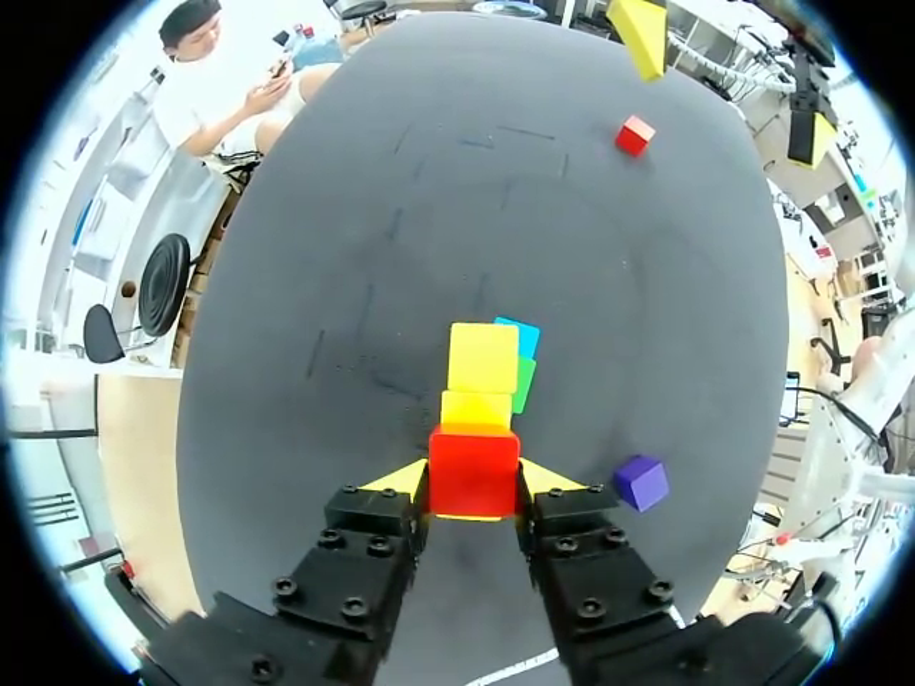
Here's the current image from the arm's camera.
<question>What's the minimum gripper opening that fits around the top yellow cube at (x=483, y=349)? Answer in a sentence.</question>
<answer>The real width of the top yellow cube at (x=483, y=349) is roughly 3.0 centimeters.</answer>
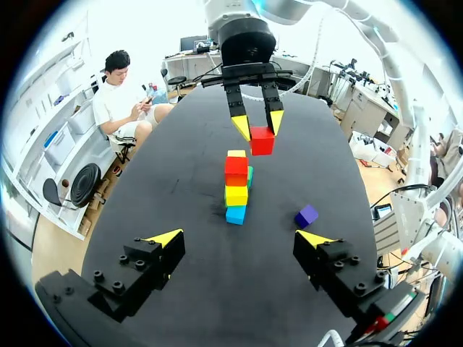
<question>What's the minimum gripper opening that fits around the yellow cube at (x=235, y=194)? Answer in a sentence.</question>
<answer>The real width of the yellow cube at (x=235, y=194) is roughly 3.2 centimeters.</answer>
